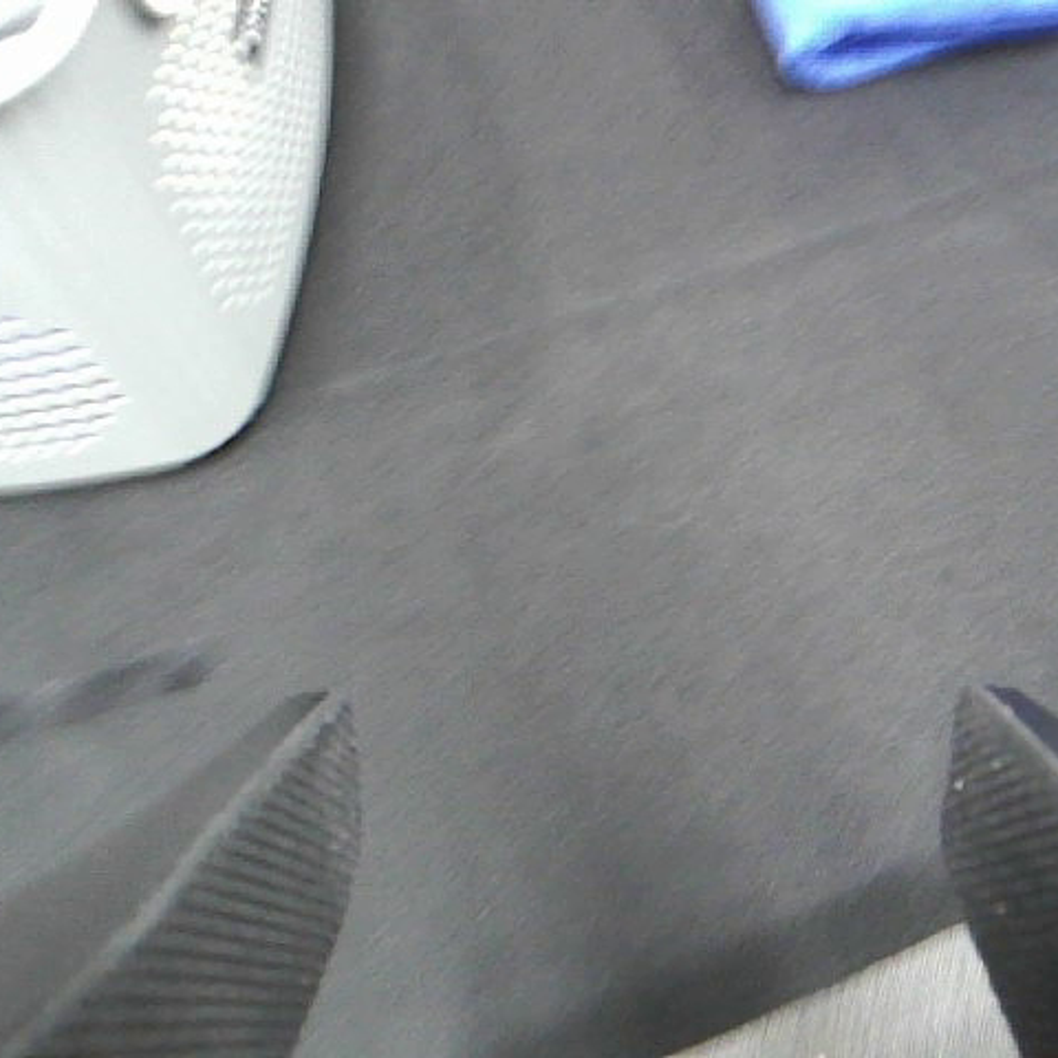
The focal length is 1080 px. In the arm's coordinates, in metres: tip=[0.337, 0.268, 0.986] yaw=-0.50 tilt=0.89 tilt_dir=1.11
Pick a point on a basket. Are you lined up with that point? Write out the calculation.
Basket: at (137, 245)
Spot straight below the gripper: (663, 990)
Error right in the image: about -0.173 m
Error up in the image: about 0.214 m
Image right, in the arm's axes = (cos(yaw), sin(yaw)) = (cos(-0.50), sin(-0.50)) = (0.878, -0.479)
Image up, in the arm's axes = (-sin(yaw), cos(yaw)) = (0.479, 0.878)
Move = error right * image right + error up * image up = -0.173 * (0.878, -0.479) + 0.214 * (0.479, 0.878) = (-0.049, 0.271) m
Goal = tip + move = (0.337, 0.268) + (-0.049, 0.271) = (0.288, 0.539) m
Length of the move = sqrt((-0.049)^2 + 0.271^2) = 0.275 m
Lined up (within 0.02 m)? 0.275 >= 0.02, so no
